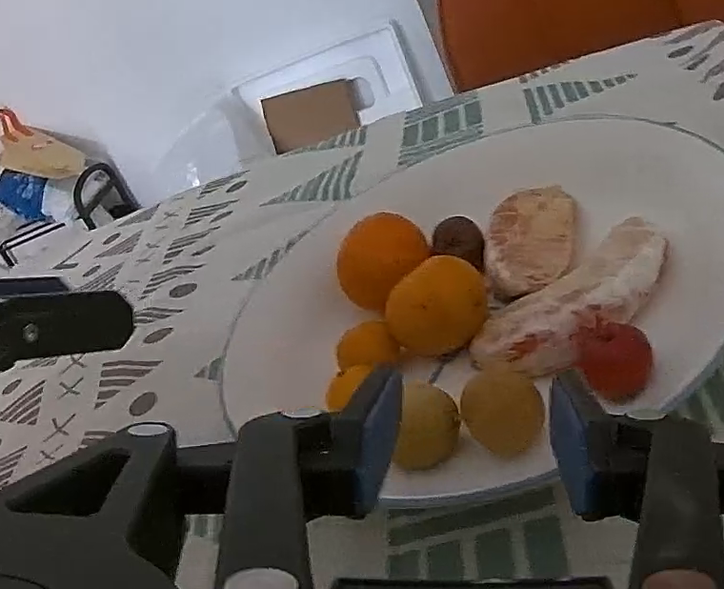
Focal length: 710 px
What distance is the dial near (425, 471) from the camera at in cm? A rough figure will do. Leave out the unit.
not found
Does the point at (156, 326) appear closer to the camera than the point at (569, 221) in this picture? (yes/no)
no
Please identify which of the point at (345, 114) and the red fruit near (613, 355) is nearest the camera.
red fruit near (613, 355)
